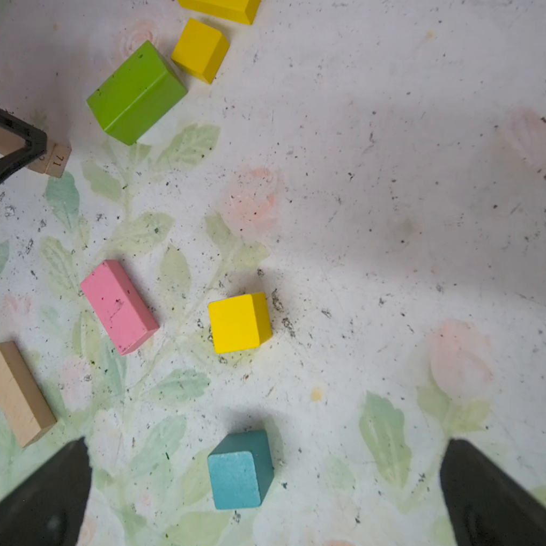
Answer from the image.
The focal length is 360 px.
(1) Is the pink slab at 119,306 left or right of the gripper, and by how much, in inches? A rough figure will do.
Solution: Something like 4 in to the left.
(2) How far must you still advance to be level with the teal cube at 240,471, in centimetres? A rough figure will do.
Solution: Roughly 7 cm ahead of the tips.
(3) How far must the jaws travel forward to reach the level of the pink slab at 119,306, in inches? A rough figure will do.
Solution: 6 in ahead.
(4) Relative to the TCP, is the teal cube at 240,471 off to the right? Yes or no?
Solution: no
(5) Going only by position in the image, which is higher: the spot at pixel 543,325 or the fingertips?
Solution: In the image, the spot at pixel 543,325 appears higher than the fingertips.
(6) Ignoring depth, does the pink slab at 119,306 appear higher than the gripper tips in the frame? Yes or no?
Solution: Yes.
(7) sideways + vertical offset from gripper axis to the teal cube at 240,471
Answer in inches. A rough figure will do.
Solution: Go 1 in to the left and 4 in down.
